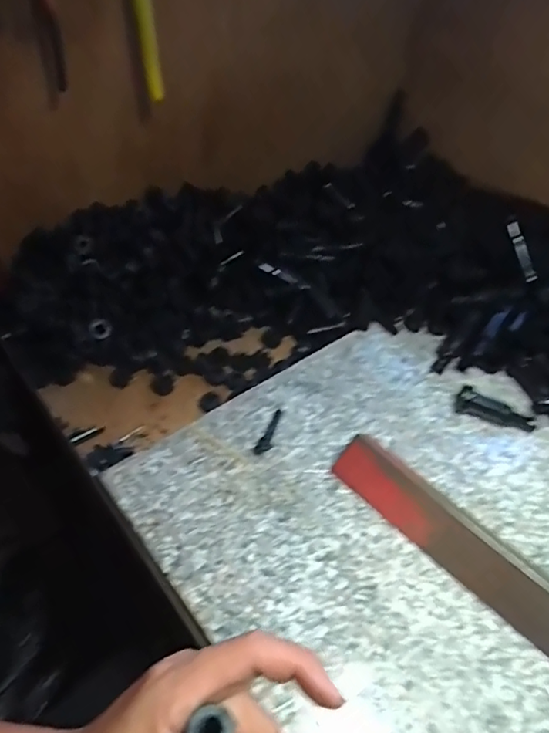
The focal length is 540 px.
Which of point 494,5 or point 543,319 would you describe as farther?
point 494,5

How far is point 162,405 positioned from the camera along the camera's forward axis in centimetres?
47.3

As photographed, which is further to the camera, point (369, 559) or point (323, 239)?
point (323, 239)

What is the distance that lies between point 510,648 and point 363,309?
1.008ft

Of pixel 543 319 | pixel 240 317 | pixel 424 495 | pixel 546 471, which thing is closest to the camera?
pixel 424 495

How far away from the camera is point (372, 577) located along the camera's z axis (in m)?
0.358

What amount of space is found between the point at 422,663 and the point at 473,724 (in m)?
0.039

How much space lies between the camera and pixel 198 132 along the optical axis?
0.640 meters

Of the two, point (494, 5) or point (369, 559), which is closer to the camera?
point (369, 559)

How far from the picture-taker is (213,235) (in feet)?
1.842

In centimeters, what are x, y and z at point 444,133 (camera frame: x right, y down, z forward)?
(23.6, -32.2, 74.9)

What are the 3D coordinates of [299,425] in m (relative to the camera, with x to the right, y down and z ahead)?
(0.020, 0.048, 0.440)

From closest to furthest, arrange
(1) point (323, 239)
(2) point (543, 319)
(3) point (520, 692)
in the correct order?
1. (3) point (520, 692)
2. (2) point (543, 319)
3. (1) point (323, 239)

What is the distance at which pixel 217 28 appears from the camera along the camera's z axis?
54.4 centimetres

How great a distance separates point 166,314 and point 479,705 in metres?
0.392

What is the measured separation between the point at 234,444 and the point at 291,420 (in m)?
0.052

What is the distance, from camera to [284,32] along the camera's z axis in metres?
0.607

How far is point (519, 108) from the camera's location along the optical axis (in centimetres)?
75.0

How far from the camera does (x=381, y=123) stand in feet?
2.525

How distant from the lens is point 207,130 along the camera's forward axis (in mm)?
646

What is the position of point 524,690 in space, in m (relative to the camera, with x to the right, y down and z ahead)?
(0.148, 0.191, 0.320)

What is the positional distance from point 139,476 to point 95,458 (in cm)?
5.1

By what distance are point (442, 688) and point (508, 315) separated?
0.314m
